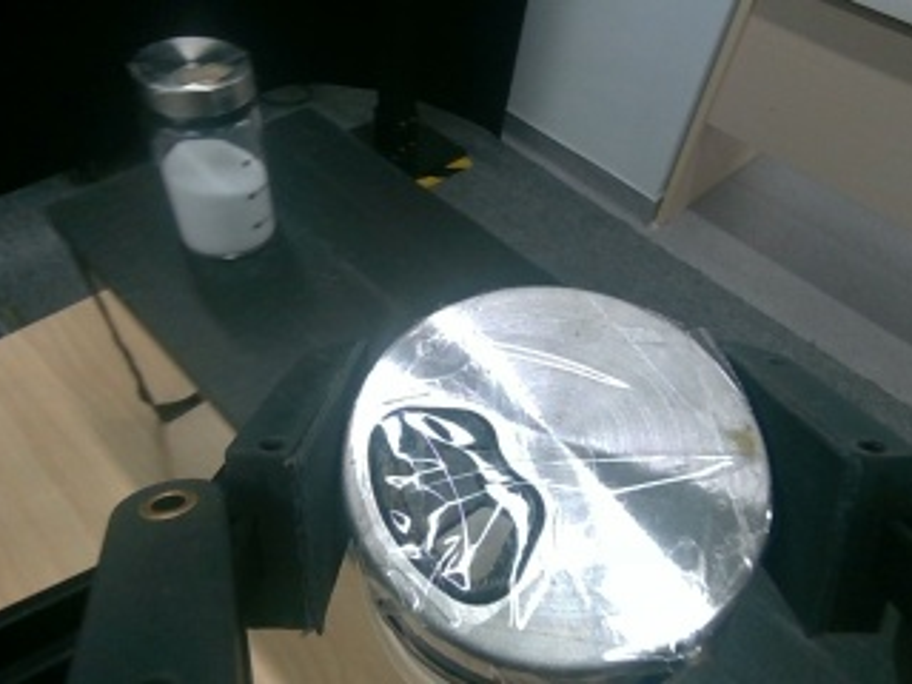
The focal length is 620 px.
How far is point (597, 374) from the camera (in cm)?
8.9
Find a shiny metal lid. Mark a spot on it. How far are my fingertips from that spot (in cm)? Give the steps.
Where the fingertips would meet: pixel (533, 378), depth ≈ 11.2 cm
Shiny metal lid: pixel (192, 72), depth ≈ 35.1 cm
Ahead = object depth - fingertip depth = 35.1 - 11.2 = 23.9 cm
Right of the fingertips ≈ -17.5 cm
Down from the fingertips ≈ -16.0 cm
Total distance = √(ahead² + right² + down²) = √(23.9² + (-17.5)² + (-16.0)²) = 33.7 cm
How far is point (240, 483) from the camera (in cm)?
7.3
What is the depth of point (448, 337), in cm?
9.2
